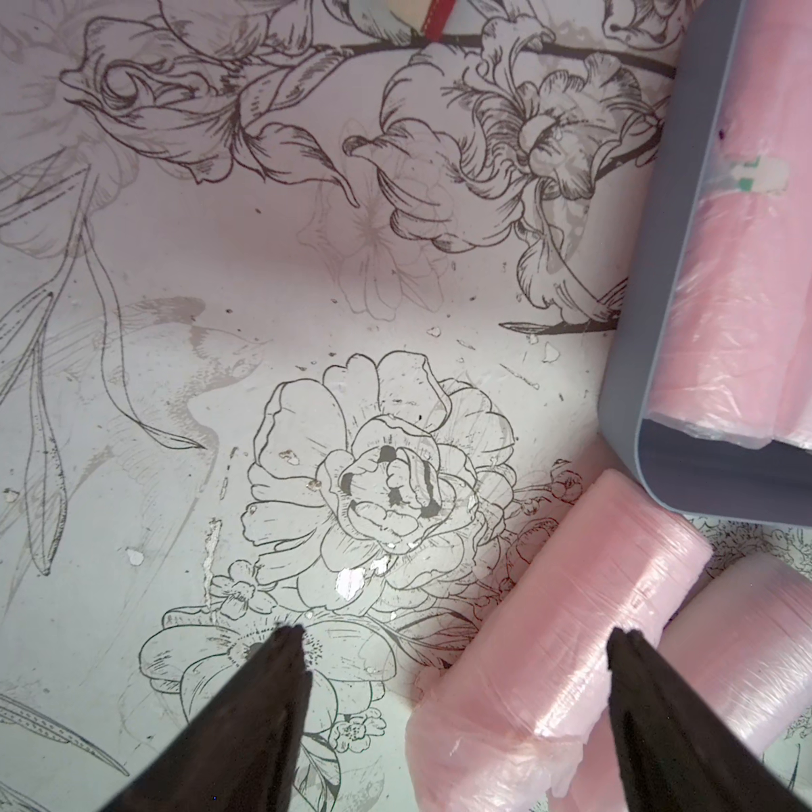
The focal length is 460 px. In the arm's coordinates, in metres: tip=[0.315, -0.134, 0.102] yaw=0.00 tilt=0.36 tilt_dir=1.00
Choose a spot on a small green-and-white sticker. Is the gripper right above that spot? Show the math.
Small green-and-white sticker: pixel (747, 176)
Going straight down, the gripper lands at: (416, 491)
Error right in the picture ≈ 0.098 m
Error up in the picture ≈ 0.104 m
Picture right, in the arm's axes = (cos(yaw), sin(yaw)) = (cos(0.00), sin(0.00)) = (1.000, 0.000)
Picture up, in the arm's axes = (-sin(yaw), cos(yaw)) = (0.000, 1.000)
Move = error right × picture right + error up × picture up = 0.098 × (1.000, 0.000) + 0.104 × (0.000, 1.000) = (0.098, 0.104) m
Goal = tip + move = (0.315, -0.134) + (0.098, 0.104) = (0.413, -0.030) m
Length of the move = √(0.098² + 0.104²) = 0.143 m
Lined up (within 0.02 m)? 0.143 ≥ 0.02, so no
